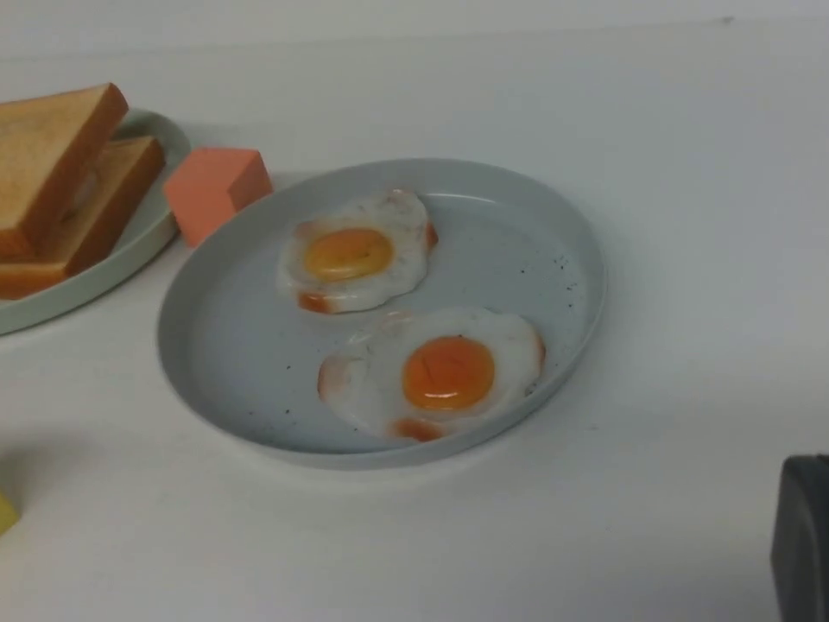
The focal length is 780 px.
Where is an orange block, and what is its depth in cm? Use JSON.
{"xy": [215, 193], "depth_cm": 36.6}
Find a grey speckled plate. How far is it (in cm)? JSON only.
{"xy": [215, 345], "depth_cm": 33.3}
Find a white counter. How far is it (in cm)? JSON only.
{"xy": [819, 216], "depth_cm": 38.3}
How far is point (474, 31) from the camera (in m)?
0.558
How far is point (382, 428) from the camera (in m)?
0.297
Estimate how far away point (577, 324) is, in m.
0.333
